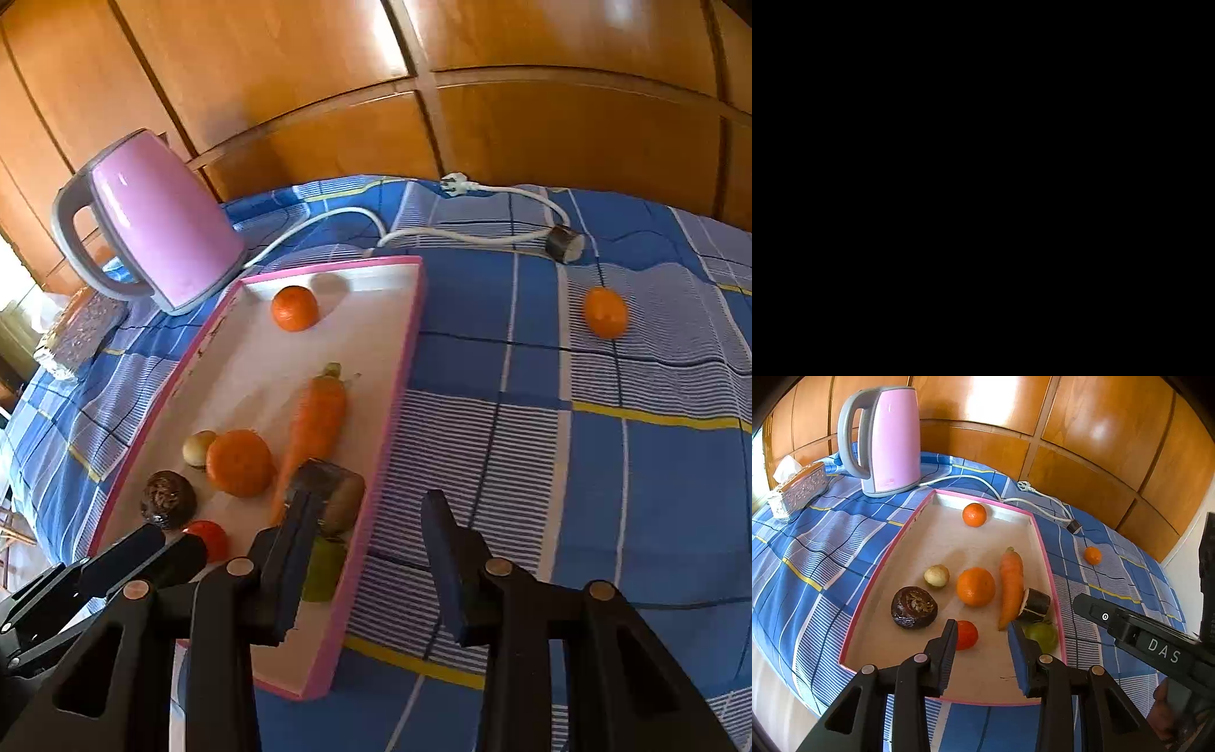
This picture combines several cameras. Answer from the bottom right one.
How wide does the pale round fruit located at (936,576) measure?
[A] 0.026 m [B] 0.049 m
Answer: [A] 0.026 m
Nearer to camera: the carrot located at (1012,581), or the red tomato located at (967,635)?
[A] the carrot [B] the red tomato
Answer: [B] the red tomato
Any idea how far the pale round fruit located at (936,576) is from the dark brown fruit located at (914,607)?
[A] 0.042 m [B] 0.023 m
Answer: [A] 0.042 m
